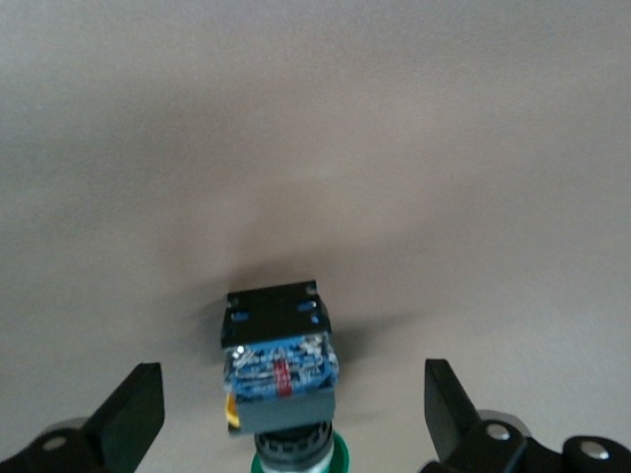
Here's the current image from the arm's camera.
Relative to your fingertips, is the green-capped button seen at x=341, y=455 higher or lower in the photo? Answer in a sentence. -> In the photo, the green-capped button seen at x=341, y=455 appears lower than the fingertips.
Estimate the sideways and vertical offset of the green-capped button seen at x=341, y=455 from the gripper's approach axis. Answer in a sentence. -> The sideways and vertical offset from the gripper's axis to the green-capped button seen at x=341, y=455 is 1.7 cm right and 3.7 cm down.
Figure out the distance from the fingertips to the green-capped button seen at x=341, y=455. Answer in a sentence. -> The green-capped button seen at x=341, y=455 sits 4.1 cm from the gripper's fingertips.
